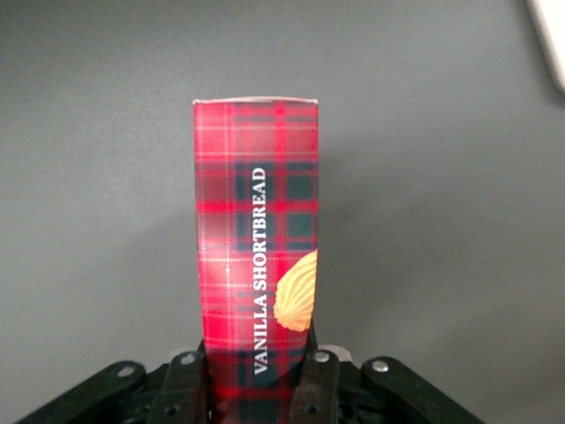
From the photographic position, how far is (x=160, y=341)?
0.328 metres

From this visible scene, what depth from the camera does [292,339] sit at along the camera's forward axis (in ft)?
0.380

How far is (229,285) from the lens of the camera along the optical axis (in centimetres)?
11.3

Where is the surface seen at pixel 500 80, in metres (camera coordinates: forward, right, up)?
(0.315, 0.199, 0.126)

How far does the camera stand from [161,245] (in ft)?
1.033

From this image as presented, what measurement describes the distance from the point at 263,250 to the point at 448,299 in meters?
0.298

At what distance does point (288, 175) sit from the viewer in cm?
10.8

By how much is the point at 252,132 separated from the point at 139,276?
259 mm

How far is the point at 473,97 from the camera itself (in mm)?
316

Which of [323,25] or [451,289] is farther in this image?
[451,289]

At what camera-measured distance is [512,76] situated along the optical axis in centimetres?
31.5

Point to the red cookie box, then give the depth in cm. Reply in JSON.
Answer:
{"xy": [259, 256], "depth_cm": 11.2}

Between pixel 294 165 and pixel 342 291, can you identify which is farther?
pixel 342 291

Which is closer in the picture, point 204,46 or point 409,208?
point 204,46

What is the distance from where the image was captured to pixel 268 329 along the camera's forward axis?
11.5 cm

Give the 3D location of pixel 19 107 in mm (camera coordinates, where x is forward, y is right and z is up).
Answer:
(288, -224, 92)

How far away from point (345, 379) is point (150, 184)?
9.99 inches
